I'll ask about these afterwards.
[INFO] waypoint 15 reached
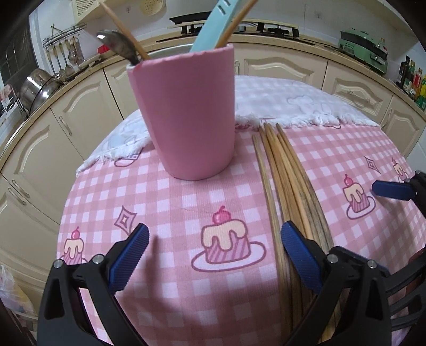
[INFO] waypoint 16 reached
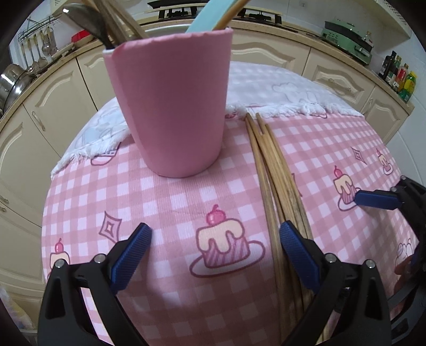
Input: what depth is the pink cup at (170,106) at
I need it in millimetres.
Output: 78
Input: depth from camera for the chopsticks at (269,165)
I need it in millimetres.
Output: 143
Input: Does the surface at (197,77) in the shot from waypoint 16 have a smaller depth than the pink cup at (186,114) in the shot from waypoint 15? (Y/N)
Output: Y.
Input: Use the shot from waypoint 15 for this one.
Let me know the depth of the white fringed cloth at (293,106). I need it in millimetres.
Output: 220
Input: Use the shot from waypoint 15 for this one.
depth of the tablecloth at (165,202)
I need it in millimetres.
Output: 141
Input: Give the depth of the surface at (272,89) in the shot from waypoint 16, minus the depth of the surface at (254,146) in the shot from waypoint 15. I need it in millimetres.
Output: 46
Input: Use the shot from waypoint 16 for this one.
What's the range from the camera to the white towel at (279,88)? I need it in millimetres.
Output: 226
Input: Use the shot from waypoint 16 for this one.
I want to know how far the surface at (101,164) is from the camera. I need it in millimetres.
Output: 142
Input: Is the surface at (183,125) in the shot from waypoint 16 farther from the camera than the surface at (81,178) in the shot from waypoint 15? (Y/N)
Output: N.
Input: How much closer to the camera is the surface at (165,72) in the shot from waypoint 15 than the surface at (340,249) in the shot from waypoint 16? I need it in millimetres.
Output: 32
